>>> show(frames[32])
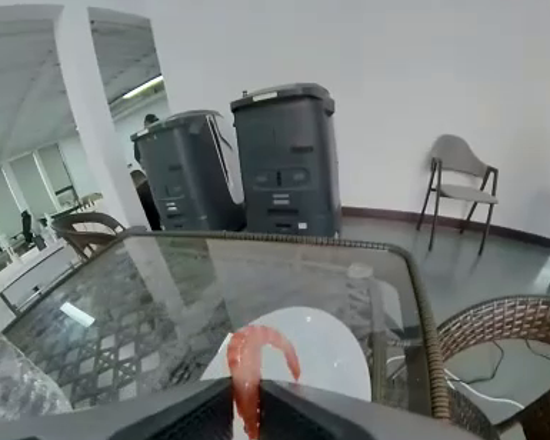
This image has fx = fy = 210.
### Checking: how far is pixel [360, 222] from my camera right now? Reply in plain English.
Maybe 72.6 inches.

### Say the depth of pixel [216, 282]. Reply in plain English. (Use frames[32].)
Somewhere near 11.3 inches.

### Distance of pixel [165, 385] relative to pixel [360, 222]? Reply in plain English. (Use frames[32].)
It's about 74.7 inches.

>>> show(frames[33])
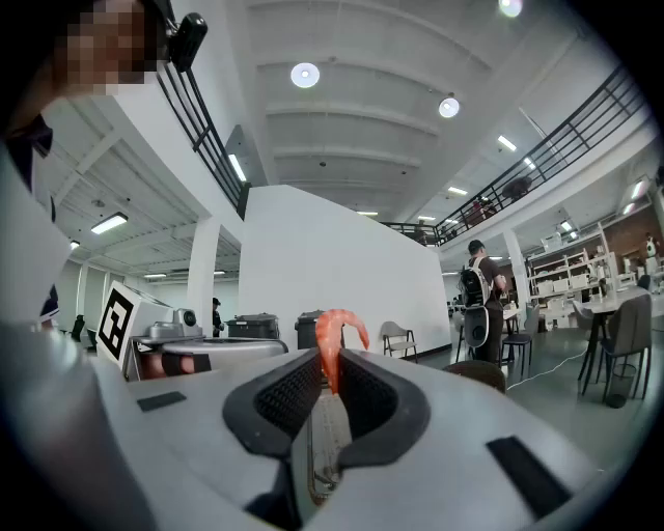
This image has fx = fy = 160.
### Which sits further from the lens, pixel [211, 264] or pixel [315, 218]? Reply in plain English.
Pixel [315, 218], it's more distant.

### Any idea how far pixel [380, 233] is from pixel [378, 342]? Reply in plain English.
About 76.1 inches.

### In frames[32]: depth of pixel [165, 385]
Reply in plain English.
About 5.9 inches from the camera.

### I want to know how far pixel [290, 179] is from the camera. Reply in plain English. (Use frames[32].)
Its depth is about 49.2 inches.

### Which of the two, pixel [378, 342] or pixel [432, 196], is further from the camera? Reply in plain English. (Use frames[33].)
Pixel [432, 196], I'd say.

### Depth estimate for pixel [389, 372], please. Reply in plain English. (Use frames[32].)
I'd say 6.0 inches.

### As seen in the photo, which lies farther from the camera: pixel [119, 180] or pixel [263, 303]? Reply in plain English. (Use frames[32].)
Pixel [119, 180] is further away.

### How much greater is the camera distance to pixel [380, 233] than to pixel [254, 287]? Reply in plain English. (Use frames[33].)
Pixel [380, 233] is farther by 20.1 inches.

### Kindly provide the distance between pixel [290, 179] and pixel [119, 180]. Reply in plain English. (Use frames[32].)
About 53.2 inches, straight-line.

